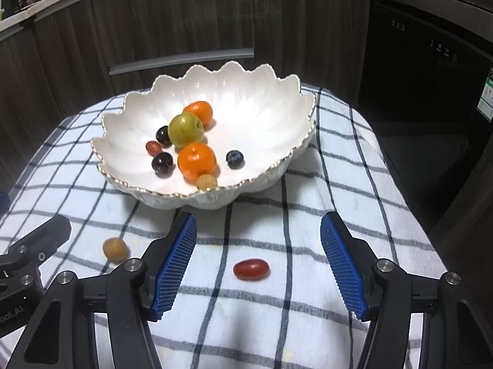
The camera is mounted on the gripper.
Operator: What 3D move in camera directions (left/right, up/down, forward/back) takes the orange at column 197, row 160 to the position of the blueberry at column 235, row 158?
Robot: 0.040 m right / 0.001 m up / 0.025 m forward
Operator: How must the black appliance at column 439, row 69 translate in the camera frame (left/right, up/down, forward/back) to arrive where the orange at column 197, row 160 is?
Robot: 0.455 m left / 0.183 m down / 0.148 m back
Operator: For a robot that picked up the blue-and-white checked cloth at column 283, row 334, which way would it carry it to reach the orange at column 197, row 160, left or right in the frame?
Robot: left
Operator: With the orange at column 197, row 160 as the reference, is the blue-and-white checked cloth at column 283, row 334 down or up on screen?
Robot: down
Operator: The orange at column 197, row 160 narrower than 0.02 m? Reply YES or NO.
Robot: NO
Operator: Answer farther or closer: relative to the camera, which way must the orange at column 197, row 160 move to reach the blue-and-white checked cloth at column 283, row 334?
Robot: closer
